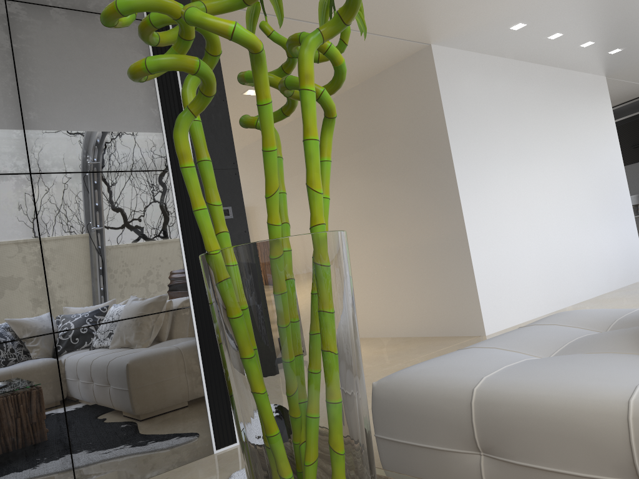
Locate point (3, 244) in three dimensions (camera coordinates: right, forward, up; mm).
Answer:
(-1461, 2557, -25)

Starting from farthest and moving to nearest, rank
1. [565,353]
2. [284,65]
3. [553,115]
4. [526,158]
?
1. [553,115]
2. [526,158]
3. [565,353]
4. [284,65]

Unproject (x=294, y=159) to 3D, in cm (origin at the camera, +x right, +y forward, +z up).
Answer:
(-33, 737, 106)

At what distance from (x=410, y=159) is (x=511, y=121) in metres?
1.31

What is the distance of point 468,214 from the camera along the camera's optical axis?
5.43 metres

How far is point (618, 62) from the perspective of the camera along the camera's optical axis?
284 inches

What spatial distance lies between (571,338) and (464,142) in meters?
3.72

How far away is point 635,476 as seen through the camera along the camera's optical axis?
132cm

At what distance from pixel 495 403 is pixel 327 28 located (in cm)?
128

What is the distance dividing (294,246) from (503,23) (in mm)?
5336

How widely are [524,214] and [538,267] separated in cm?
61

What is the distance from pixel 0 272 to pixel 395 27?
379cm

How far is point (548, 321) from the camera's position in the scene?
8.23ft

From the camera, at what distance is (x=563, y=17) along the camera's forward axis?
212 inches

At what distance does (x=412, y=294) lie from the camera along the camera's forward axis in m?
5.99

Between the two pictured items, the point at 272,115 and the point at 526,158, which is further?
the point at 526,158

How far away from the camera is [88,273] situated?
2.77m

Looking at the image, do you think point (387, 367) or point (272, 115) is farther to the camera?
point (387, 367)

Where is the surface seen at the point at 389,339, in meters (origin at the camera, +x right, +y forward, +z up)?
(0.77, 6.16, -1.11)

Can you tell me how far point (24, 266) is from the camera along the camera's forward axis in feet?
8.52

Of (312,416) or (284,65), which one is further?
(284,65)

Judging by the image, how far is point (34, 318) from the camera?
8.50 feet

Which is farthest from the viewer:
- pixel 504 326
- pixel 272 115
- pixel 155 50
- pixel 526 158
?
pixel 526 158
